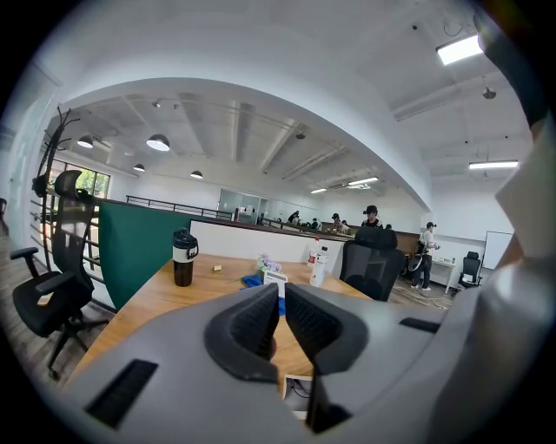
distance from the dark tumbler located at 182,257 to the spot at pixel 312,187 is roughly 5.6m
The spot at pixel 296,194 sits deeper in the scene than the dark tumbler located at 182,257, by 5.0m.
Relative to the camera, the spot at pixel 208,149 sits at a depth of 4.4m.
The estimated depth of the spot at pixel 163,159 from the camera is 4.1m.
